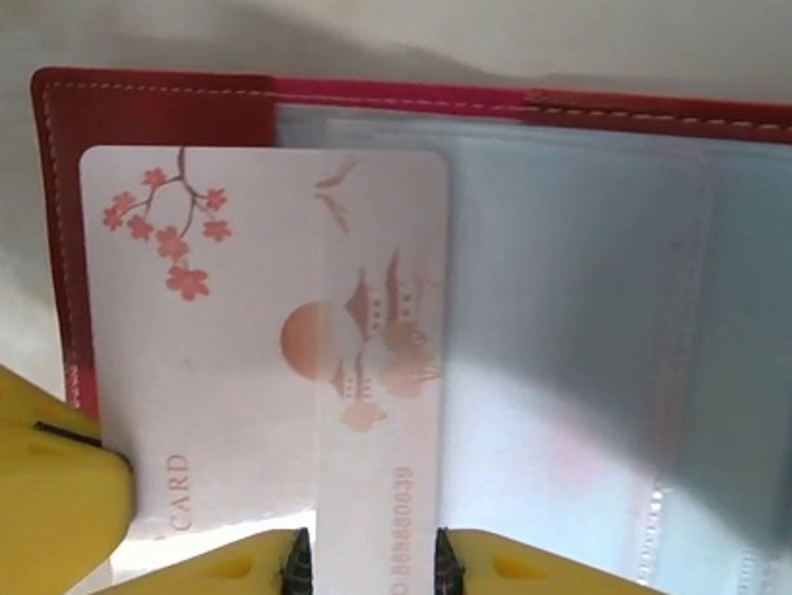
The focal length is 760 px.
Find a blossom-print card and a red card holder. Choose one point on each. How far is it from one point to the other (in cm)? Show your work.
Blossom-print card: pixel (268, 280), depth ≈ 11.3 cm
Red card holder: pixel (88, 109), depth ≈ 15.4 cm
Offset in the image plane ≈ 5.4 cm
Depth offset = 15.4 − 11.3 = 4.1 cm
Total distance = √(offset in the image plane² + depth offset²) = √(5.4² + 4.1²) = 6.8 cm
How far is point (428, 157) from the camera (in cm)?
10.8
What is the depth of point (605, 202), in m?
0.099
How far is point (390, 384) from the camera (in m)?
0.116
